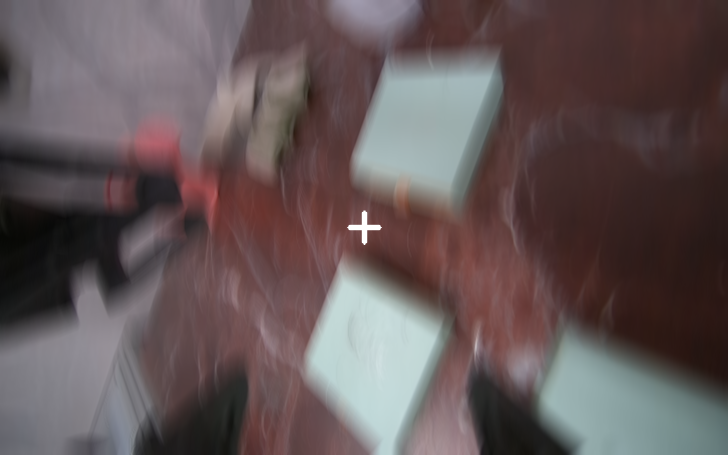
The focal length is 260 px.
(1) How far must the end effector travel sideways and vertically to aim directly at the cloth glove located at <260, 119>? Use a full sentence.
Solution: In the plane perpendicular to the gripper's axis, the tool must move to align with the cloth glove located at <260, 119> by 13.8 cm to the left and 5.6 cm up.
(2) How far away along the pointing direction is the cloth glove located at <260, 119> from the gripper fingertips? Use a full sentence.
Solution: Projected onto the approach axis, the distance from the fingertips to the cloth glove located at <260, 119> comes to 32.7 cm.
